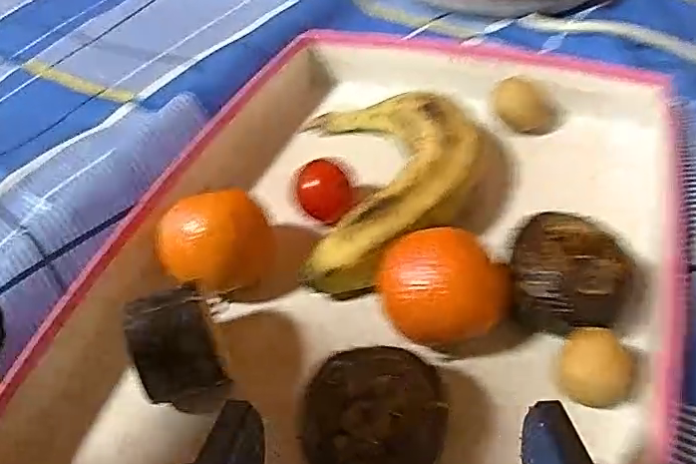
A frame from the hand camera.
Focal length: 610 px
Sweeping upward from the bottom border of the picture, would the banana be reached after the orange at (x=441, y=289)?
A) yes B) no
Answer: A
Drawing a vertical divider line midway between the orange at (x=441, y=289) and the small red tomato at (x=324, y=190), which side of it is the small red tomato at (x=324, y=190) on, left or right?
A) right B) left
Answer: B
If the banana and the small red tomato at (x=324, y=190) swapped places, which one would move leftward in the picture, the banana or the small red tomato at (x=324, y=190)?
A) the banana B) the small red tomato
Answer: A
